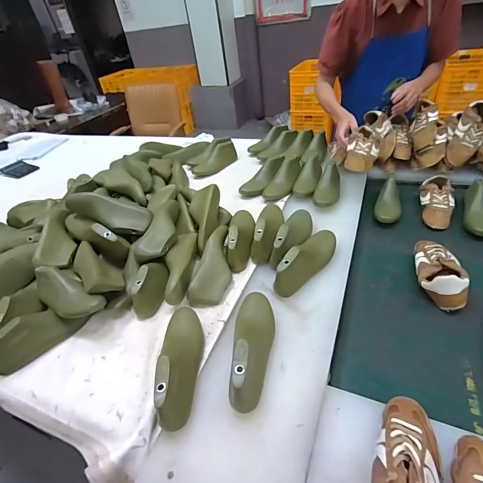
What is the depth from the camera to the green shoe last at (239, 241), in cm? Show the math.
Edges: (244, 210), (233, 272)
Actual span across the line of sight ≈ 17.8 cm
Apparent span = √((244 − 233)² + (272 − 210)²) = 63 px
Focal length ≈ 300 px
Depth = focal length × actual span / apparent span = 300 × 17.8 / 63 = 84.8 cm
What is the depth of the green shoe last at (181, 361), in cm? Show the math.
Edges: (190, 307), (164, 429)
Actual span across the line of sight ≈ 23.8 cm
Apparent span = √((190 − 164)² + (429 − 307)²) = 125 px
Depth = focal length × actual span / apparent span = 300 × 23.8 / 125 = 57.1 cm
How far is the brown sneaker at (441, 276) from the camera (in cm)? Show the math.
Edges: (415, 244), (465, 305)
Actual span across the line of sight ≈ 19.2 cm
Apparent span = √((465 − 415)² + (305 − 244)²) = 79 px
Depth = focal length × actual span / apparent span = 300 × 19.2 / 79 = 72.9 cm
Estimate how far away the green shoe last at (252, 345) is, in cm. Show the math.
Edges: (258, 292), (245, 413)
Actual span across the line of sight ≈ 23.0 cm
Apparent span = √((258 − 245)² + (413 − 292)²) = 122 px
Depth = focal length × actual span / apparent span = 300 × 23.0 / 122 = 56.6 cm
